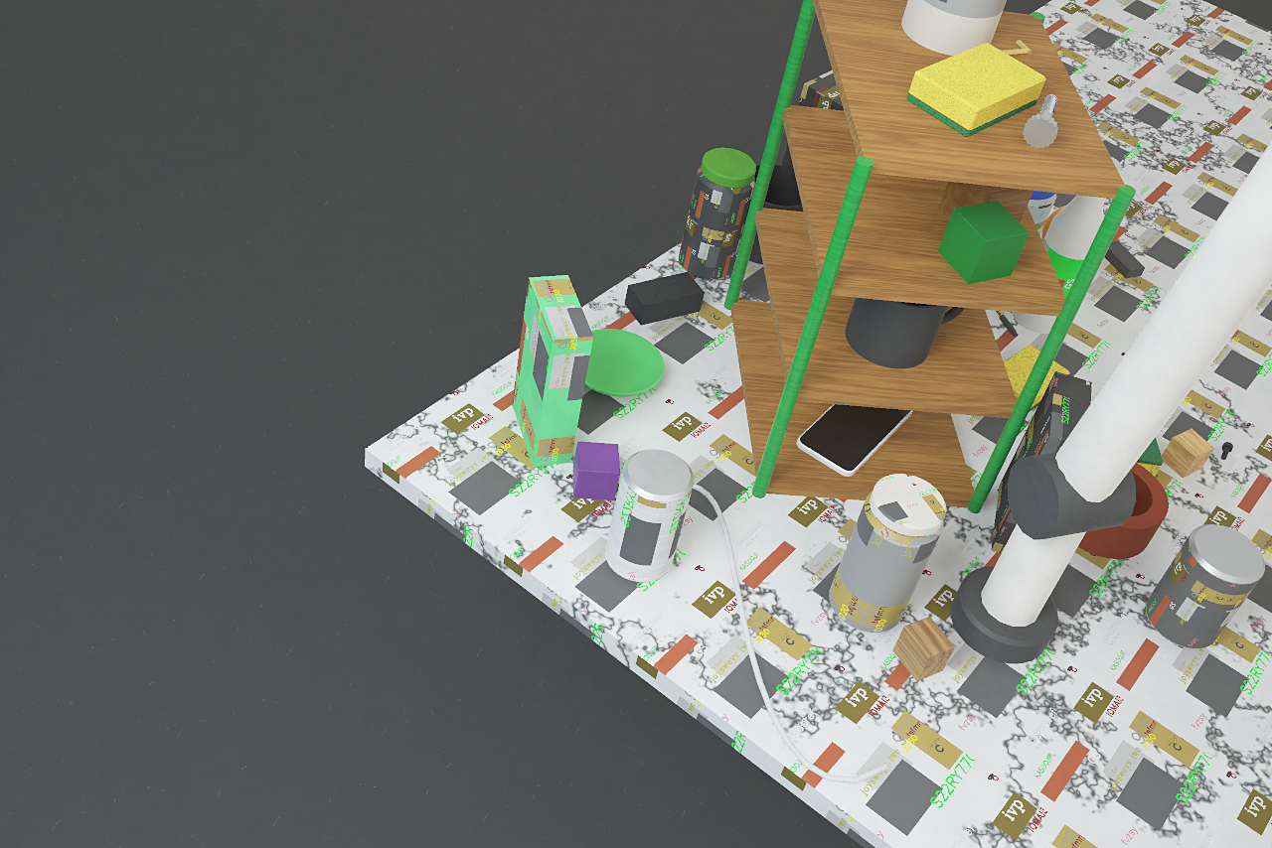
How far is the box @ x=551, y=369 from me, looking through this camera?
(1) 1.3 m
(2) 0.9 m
(1)
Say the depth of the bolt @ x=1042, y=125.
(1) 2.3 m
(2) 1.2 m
(2)
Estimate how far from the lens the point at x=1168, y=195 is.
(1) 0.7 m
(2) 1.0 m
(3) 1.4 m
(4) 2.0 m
(4)
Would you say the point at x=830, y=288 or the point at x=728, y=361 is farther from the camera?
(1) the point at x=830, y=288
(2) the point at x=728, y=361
(2)
